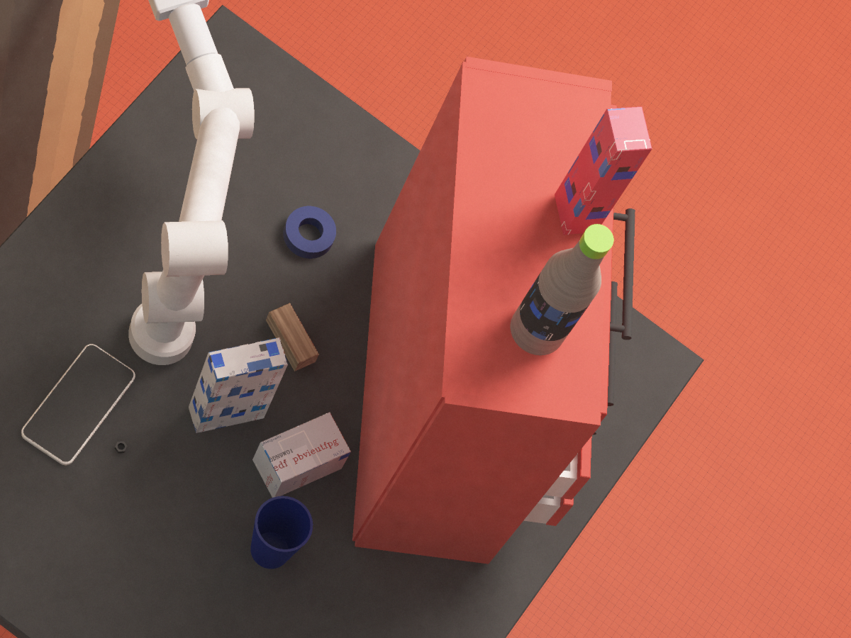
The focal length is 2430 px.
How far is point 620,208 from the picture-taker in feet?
14.144

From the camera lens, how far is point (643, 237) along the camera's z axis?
14.100 feet

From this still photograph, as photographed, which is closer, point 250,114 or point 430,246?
point 430,246

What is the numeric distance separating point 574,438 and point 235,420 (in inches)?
21.54

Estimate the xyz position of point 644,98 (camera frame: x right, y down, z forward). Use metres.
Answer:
(0.398, -0.402, 4.412)

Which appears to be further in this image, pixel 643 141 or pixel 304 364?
pixel 304 364

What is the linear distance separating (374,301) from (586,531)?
43.79 inches

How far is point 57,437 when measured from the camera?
2915mm

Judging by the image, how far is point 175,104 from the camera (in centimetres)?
313.5

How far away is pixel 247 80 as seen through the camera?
317.2 centimetres

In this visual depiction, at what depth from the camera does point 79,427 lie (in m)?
2.926

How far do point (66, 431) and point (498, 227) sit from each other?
0.641 meters

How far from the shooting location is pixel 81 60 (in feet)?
11.201

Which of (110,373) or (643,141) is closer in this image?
(643,141)

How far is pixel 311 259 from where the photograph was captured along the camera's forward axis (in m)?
3.091

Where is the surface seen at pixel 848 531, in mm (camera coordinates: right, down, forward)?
(725, 364, 4159)

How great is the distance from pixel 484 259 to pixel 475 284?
0.032 m
